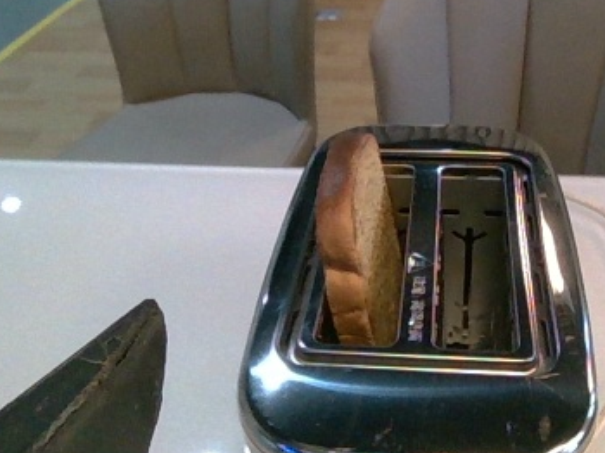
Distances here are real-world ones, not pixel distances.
How much distance lies between the point at (583, 127) and the point at (403, 33), point to point?
13.7 inches
What's the 3D distance the point at (483, 80) to the point at (282, 443)?
35.4 inches
30 inches — is the point at (353, 216) closer than that to the camera?
yes
